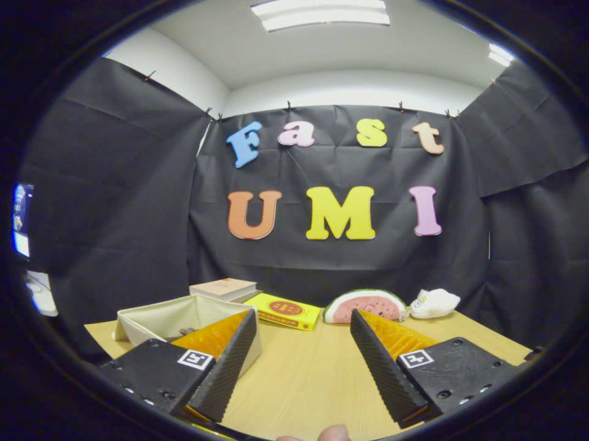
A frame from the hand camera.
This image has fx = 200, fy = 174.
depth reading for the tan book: 75.3 centimeters
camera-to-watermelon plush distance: 60.2 centimeters
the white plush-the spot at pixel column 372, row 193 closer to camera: The white plush
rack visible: No
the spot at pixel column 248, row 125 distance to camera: 126.8 centimeters
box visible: Yes
